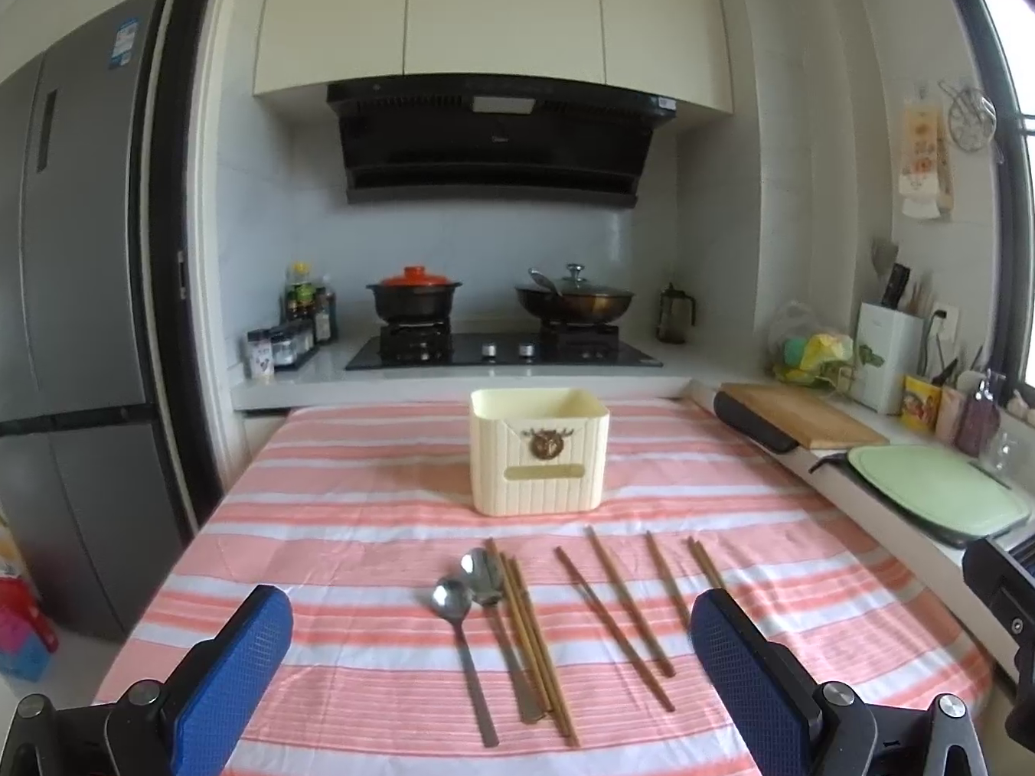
The spoon seen at (479, 570) reaches the pink striped cloth seen at (360, 764) after moving, by the camera's directions, 8 cm to the left, 10 cm down and 18 cm back.
The move from the cream utensil holder seen at (534, 442) to the pink striped cloth seen at (360, 764) in camera left/right, up/down and forward/back is 14 cm to the left, 22 cm down and 27 cm back.
